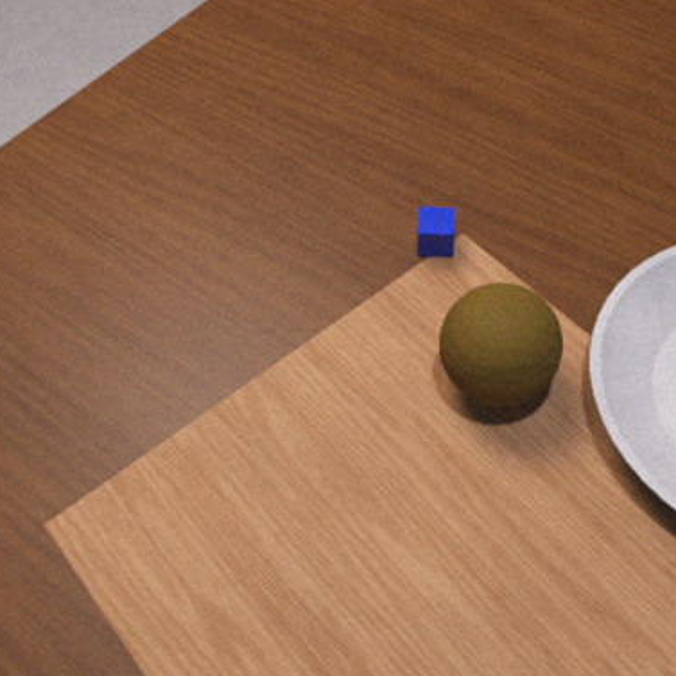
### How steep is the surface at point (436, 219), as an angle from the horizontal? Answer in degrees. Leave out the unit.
0

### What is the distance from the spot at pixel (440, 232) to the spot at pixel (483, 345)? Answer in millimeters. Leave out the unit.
99

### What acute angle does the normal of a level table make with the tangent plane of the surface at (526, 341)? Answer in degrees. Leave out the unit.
53

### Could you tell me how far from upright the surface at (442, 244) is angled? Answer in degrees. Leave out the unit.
0

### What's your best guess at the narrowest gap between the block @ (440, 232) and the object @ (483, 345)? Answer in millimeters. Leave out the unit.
50

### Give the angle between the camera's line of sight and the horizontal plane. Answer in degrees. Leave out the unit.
55

